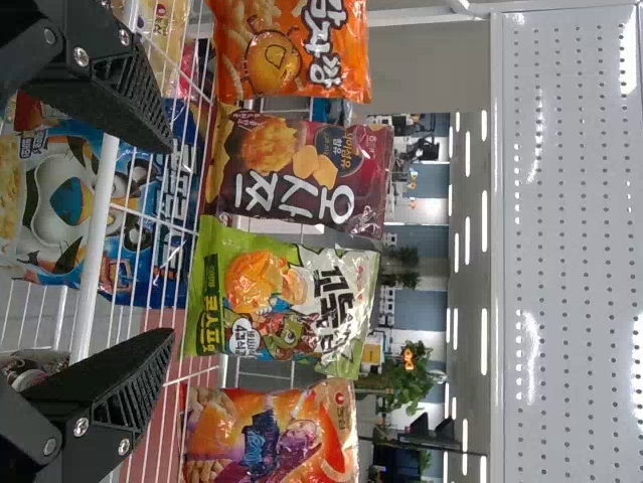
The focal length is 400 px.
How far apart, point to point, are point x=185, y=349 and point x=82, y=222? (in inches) 8.3 in
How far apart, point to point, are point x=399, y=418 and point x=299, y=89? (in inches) 292.7 in
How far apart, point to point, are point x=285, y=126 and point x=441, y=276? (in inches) 291.3 in
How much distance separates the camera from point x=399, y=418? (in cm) 701.9 cm
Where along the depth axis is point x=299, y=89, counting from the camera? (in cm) 54.1 cm
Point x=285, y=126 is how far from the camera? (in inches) 18.4 in
